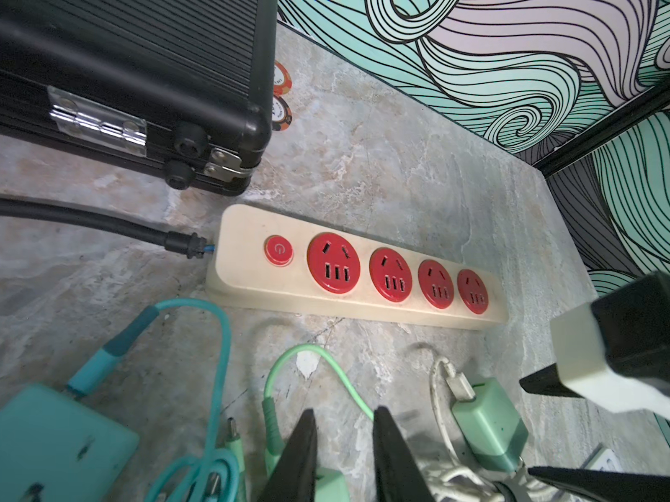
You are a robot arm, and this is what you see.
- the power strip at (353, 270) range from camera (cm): 17.9
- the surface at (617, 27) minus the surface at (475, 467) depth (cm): 19.6
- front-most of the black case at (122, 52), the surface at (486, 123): black case at (122, 52)
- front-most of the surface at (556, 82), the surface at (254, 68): surface at (254, 68)
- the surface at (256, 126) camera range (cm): 14.4
